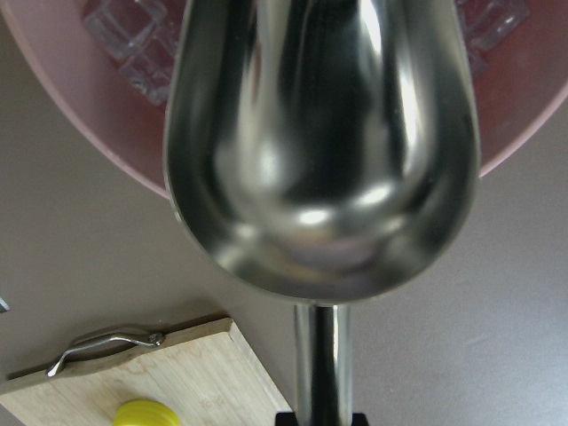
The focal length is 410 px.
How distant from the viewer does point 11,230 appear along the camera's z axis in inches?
11.69

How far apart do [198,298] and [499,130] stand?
24.2cm

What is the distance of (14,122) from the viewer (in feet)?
0.839

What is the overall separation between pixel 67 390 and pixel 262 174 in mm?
352

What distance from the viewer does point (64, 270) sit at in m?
0.313

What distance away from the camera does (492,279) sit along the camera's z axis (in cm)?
29.8

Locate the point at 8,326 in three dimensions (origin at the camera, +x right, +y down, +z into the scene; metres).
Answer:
(-0.234, 0.097, 0.345)

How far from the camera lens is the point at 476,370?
1.130 ft

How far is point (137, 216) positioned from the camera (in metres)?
0.286

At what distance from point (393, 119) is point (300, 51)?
0.093 ft

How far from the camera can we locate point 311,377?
0.343 feet

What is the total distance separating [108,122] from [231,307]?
196mm

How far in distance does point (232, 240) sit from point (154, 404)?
1.009 ft

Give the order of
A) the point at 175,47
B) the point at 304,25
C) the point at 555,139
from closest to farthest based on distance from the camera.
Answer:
the point at 304,25
the point at 175,47
the point at 555,139

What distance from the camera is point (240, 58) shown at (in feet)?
0.304

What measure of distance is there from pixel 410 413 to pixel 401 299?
13.7 cm

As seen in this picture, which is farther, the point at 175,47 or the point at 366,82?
the point at 175,47

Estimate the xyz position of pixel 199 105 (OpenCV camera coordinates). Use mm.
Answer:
(-21, -26, 100)

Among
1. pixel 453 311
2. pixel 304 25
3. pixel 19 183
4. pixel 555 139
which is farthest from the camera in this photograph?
pixel 453 311

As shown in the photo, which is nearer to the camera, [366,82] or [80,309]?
[366,82]

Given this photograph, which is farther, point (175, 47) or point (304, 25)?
point (175, 47)

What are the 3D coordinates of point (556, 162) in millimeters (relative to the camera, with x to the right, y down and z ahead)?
(167, -30, 252)

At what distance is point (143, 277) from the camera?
31.2cm
